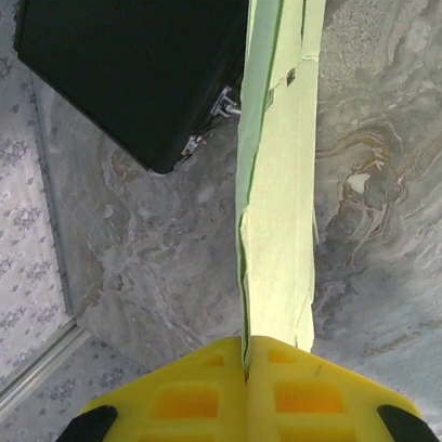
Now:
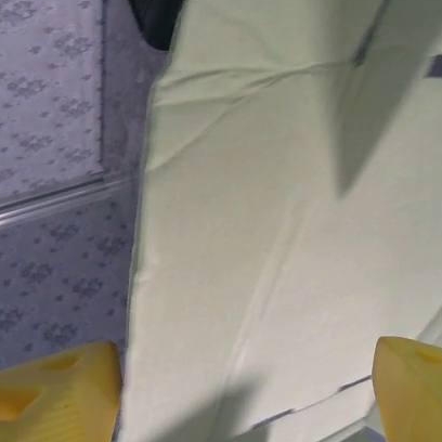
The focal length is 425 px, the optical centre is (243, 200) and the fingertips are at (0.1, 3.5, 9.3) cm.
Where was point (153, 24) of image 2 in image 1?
[155, 159]
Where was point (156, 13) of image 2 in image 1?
[157, 149]
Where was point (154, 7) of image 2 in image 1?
[154, 145]
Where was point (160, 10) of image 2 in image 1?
[160, 145]
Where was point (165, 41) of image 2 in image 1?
[172, 166]
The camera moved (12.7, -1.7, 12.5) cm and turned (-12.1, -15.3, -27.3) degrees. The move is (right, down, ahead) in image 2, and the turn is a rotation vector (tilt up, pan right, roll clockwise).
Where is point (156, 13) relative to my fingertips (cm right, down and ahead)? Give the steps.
Match in image 1: (157, 149)
Lens distortion: small
Without the rotation = (157, 149) rotated by (12.1, 15.3, 27.3) degrees = (323, 49)
Shift in x = 323 - 156 = 167 px
Pixels from centre = 323 - 243 = 80 px
Depth = (focal length · move right - pixels from centre · move ahead) / shift = (425 · 12.7 - 80 · 12.5) / 167 = (5397.5 - 1000) / 167 = 4397.5 / 167 = 26.3 cm
Right of the camera = (x - centre x) · depth / focal length = (156 - 243) · 26.3 / 425 = -5.4 cm
Down from the camera = (y - centre y) · depth / focal length = (13 - 200) · 26.3 / 425 = -11.6 cm
Offset = (right, down, depth) - fingertips = (-5.4, -11.6, 26.3) - (0.1, 3.5, 9.3) = (-5.5, -15.1, 17.0) cm
Would closing now pinch that exact spot? no
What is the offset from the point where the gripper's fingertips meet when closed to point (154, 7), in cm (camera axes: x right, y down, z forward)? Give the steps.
Match in image 1: (154, 145)
Lens distortion: small
Without the rotation = (154, 145) rotated by (12.1, 15.3, 27.3) degrees = (322, 44)
Shift in x = 322 - 154 = 168 px
Pixels from centre = 322 - 243 = 79 px
Depth = (focal length · move right - pixels from centre · move ahead) / shift = (425 · 12.7 - 79 · 12.5) / 168 = (5397.5 - 987.5) / 168 = 4410 / 168 = 26.2 cm
Right of the camera ≈ -5.5 cm
Down from the camera ≈ -12.1 cm
Offset = (right, down, depth) - fingertips = (-5.5, -12.1, 26.2) - (0.1, 3.5, 9.3) = (-5.6, -15.6, 16.9) cm
Would closing now pinch that exact spot? no
